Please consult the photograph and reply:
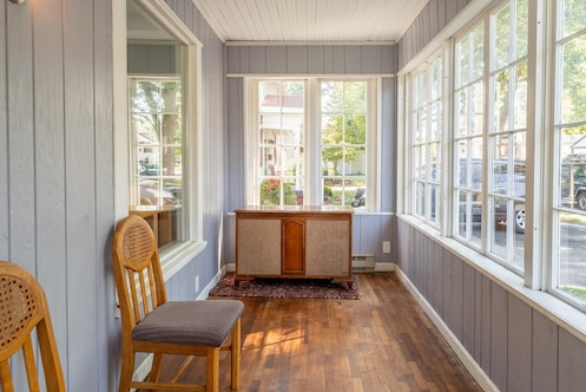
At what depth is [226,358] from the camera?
2649 millimetres

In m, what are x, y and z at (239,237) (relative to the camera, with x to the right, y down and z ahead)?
(-0.52, 0.41, 3.98)

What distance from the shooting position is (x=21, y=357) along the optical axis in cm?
142

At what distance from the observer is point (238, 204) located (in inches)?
180

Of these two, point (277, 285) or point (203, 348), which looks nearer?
point (203, 348)

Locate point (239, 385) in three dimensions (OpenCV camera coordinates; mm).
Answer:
(-294, 1070, 2308)

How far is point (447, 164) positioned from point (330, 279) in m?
1.80

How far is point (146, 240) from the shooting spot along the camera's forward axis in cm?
214

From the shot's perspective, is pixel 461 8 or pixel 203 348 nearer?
pixel 203 348

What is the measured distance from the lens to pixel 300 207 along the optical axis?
4.24 metres

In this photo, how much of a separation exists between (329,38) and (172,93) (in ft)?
6.66

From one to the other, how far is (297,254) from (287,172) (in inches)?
43.2

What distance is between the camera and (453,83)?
9.20 ft

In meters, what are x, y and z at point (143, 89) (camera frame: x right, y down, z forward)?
(-0.96, -0.69, 2.55)

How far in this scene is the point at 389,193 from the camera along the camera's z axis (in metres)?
4.43

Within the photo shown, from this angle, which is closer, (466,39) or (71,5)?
(71,5)

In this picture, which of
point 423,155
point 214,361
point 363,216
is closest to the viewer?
point 214,361

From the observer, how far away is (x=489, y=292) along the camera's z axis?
2.09 metres

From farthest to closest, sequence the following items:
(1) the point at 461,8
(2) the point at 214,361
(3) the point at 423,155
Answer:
(3) the point at 423,155 → (1) the point at 461,8 → (2) the point at 214,361

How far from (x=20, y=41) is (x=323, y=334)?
2483 mm

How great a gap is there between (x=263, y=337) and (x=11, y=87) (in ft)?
7.30

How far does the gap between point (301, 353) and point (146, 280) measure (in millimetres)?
1097

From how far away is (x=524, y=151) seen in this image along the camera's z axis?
6.18 feet
